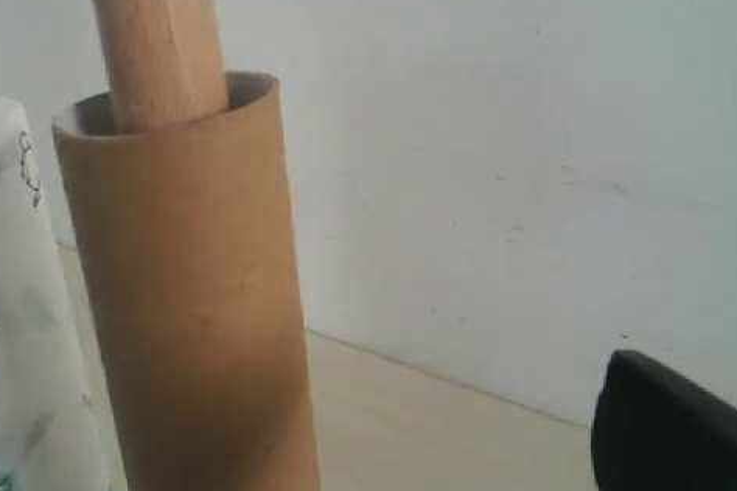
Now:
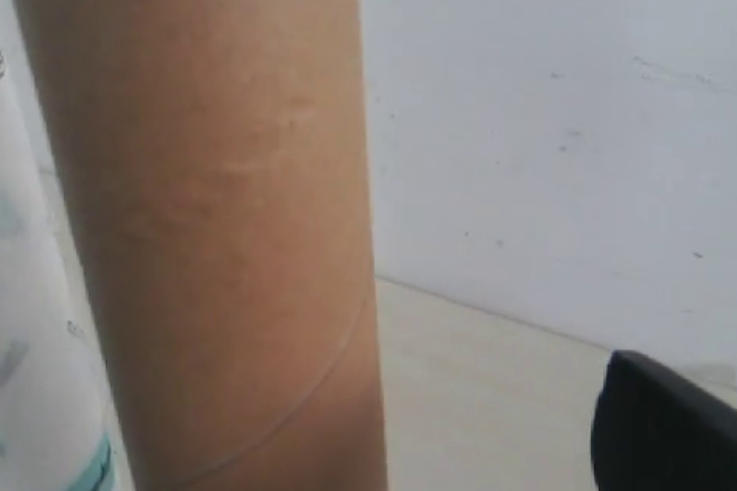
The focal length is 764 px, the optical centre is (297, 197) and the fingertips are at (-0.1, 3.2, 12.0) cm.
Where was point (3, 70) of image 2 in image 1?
[40, 196]
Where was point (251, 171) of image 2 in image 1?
[215, 314]
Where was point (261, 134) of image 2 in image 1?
[222, 291]
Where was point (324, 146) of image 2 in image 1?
[265, 295]
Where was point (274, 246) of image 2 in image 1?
[233, 360]
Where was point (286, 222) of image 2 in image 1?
[241, 345]
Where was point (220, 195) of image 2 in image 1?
[195, 329]
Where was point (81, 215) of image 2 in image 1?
[106, 339]
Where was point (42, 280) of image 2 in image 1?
[64, 361]
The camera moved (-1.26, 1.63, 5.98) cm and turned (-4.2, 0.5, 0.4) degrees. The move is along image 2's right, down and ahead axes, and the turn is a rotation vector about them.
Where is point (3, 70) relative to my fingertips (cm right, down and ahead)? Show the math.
Same point in image 1: (40, 196)
Lens distortion: small
With the camera's turn undone = (40, 196) rotated by (4.2, -0.5, -0.4) degrees = (32, 142)
Disparity in y = 142 - 70 = 72 px
Pixels from centre = 142 - 197 = -55 px
Depth = (focal length × move down - pixels from centre × move ahead) / disparity = (764 × 1.63 - (-55) × 5.98) / 72 = (1245.32 - (-328.9)) / 72 = 1574.22 / 72 = 21.9 cm
Right of the camera = (x - centre x) × depth / focal length = (3 - 297) × 21.9 / 764 = -8.4 cm
Down from the camera = (y - centre y) × depth / focal length = (70 - 197) × 21.9 / 764 = -3.6 cm
Offset = (right, down, depth) - fingertips = (-8.4, -3.6, 21.9) - (-0.1, 3.2, 12.0) = (-8.3, -6.8, 9.9) cm
Would closing now pinch that exact spot? no
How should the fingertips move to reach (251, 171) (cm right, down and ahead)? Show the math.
Same point in image 1: (215, 314)
Lens distortion: small
With the camera's turn undone = (215, 314) rotated by (4.2, -0.5, -0.4) degrees = (210, 258)
Disparity in y = 258 - 171 = 87 px
Pixels from centre = 258 - 197 = 61 px
Depth = (focal length × move down - pixels from centre × move ahead) / disparity = (764 × 1.63 - 61 × 5.98) / 87 = (1245.32 - 364.78) / 87 = 880.54 / 87 = 10.1 cm
Right of the camera = (x - centre x) × depth / focal length = (251 - 297) × 10.1 / 764 = -0.6 cm
Down from the camera = (y - centre y) × depth / focal length = (171 - 197) × 10.1 / 764 = -0.3 cm
Offset = (right, down, depth) - fingertips = (-0.6, -0.3, 10.1) - (-0.1, 3.2, 12.0) = (-0.5, -3.5, -1.9) cm
Would closing now pinch that exact spot? no
